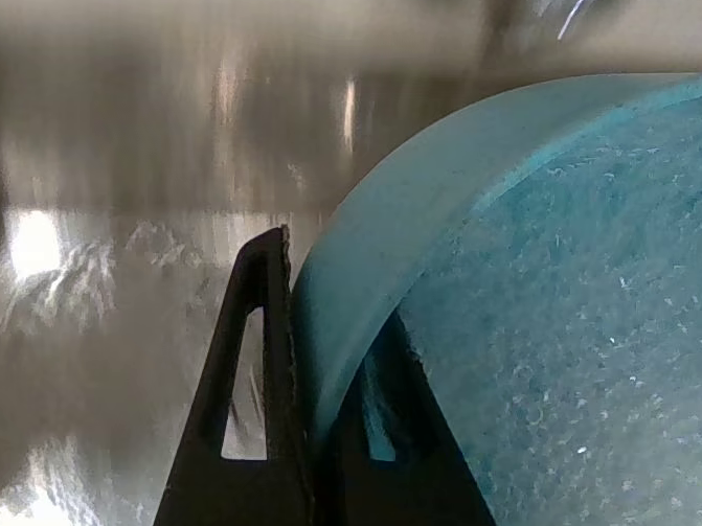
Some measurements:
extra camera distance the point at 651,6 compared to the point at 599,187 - 9.3in
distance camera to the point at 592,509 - 6.2in
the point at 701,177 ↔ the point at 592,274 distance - 1.1in
